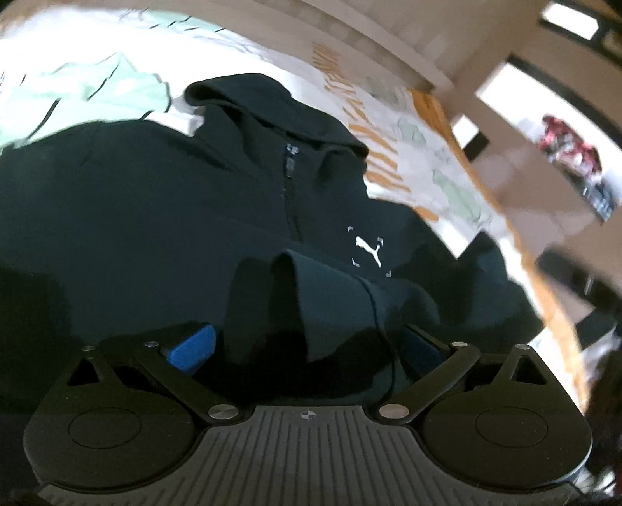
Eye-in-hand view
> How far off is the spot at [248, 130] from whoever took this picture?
24.0 cm
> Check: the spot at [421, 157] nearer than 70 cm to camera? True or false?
true
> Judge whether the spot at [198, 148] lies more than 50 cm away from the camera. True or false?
false
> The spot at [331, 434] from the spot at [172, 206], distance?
15.9 cm
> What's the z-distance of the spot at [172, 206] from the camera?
16.4 cm
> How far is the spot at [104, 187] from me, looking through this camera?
14.5 cm
